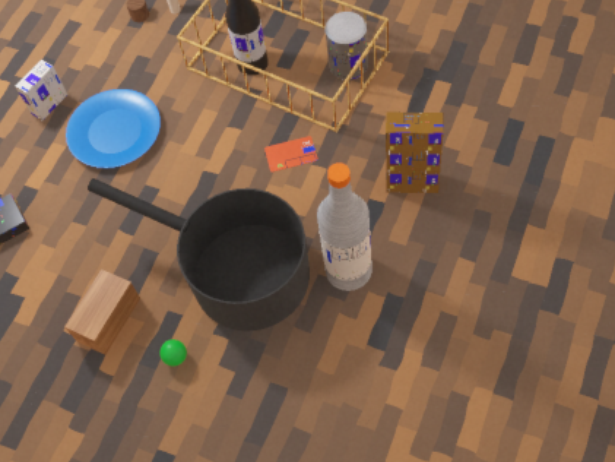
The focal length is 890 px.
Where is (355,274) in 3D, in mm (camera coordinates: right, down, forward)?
(75, 67, 1400)

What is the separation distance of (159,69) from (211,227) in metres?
0.395

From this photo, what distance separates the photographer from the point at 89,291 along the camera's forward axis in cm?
141.7

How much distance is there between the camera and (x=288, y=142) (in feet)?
5.233

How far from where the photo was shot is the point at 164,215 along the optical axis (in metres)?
1.405

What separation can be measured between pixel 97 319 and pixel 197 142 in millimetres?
391

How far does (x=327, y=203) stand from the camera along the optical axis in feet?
4.155

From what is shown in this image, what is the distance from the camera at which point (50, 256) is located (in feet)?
5.009

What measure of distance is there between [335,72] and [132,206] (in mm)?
474

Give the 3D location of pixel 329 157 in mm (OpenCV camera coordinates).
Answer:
(39, -130, 1574)

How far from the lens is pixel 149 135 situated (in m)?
1.614

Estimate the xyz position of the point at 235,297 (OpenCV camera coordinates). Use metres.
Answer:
(-0.117, 0.108, 1.456)

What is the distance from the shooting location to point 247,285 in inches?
57.65

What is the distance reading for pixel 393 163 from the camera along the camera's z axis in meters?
1.446

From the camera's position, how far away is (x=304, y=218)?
152.0 centimetres
